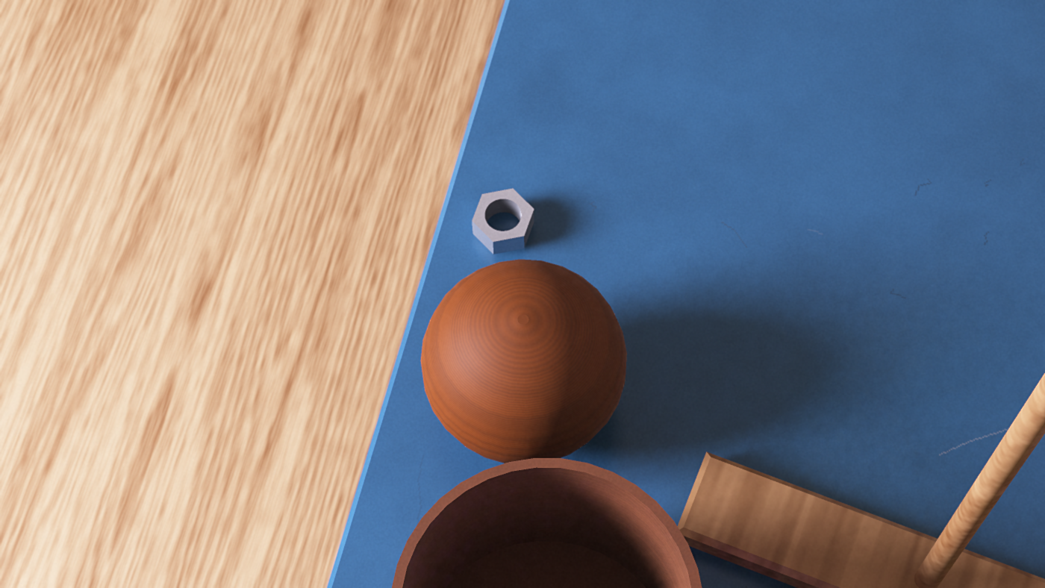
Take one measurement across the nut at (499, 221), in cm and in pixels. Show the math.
Actual size ~ 2.1 cm
Opposite edges: (473, 227), (533, 215)
Size in the image = sqrt((533 - 473)**2 + (227 - 215)**2) = 61 px
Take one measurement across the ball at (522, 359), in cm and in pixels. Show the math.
Actual size ~ 6.5 cm
Opposite edges: (421, 369), (626, 350)
Size in the image = sqrt((626 - 421)**2 + (369 - 350)**2) = 206 px
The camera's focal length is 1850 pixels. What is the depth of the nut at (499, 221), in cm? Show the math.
Depth = focal length * actual size / size in the image = 1850 * 2.1 / 61 = 63.7 cm
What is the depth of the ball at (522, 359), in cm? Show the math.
Depth = focal length * actual size / size in the image = 1850 * 6.5 / 206 = 58.4 cm
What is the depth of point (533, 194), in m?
0.664
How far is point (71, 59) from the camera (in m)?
1.641
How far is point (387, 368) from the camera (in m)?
1.512
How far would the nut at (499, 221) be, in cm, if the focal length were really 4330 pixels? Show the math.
Depth = focal length * actual size / size in the image = 4330 * 2.1 / 61 = 149.1 cm
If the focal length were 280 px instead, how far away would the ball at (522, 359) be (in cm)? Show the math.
Depth = focal length * actual size / size in the image = 280 * 6.5 / 206 = 8.8 cm
